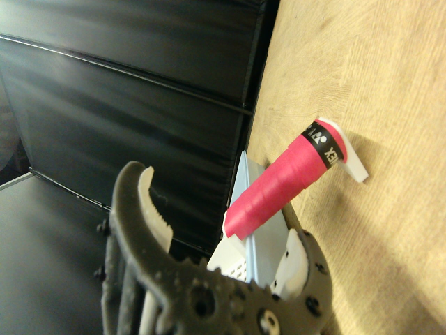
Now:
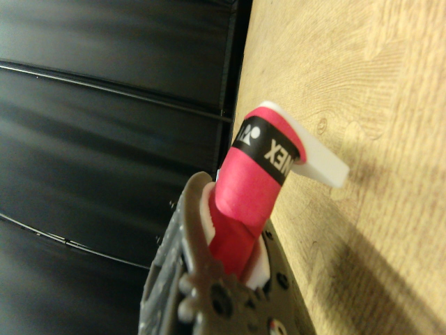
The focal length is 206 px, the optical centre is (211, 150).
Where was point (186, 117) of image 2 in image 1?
[212, 107]
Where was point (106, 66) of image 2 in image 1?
[147, 58]
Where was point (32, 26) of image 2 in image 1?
[84, 17]
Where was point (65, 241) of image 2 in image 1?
[102, 205]
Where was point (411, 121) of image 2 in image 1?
[348, 118]
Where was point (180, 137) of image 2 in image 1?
[205, 125]
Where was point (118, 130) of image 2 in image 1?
[152, 114]
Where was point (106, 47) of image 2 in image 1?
[147, 41]
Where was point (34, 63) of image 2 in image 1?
[84, 50]
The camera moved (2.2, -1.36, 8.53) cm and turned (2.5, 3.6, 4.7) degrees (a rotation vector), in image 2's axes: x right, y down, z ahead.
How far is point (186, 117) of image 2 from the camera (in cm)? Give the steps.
In image 1: (212, 107)
Lens distortion: small
Corrected for the turn = (212, 107) rotated by (-2.5, -3.6, -4.7) degrees = (196, 117)
Shift in x = 196 - 186 = 10 px
Pixels from centre = 196 - 211 = -15 px
Depth = (focal length * move right - pixels from centre * move ahead) / shift = (206 * 2.2 - (-15) * 8.53) / 10 = (453.2 - (-127.95)) / 10 = 581.15 / 10 = 58.1 cm
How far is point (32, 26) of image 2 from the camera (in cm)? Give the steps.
In image 1: (84, 17)
Lens distortion: too large to triangulate
Estimated depth ~ 58.9 cm
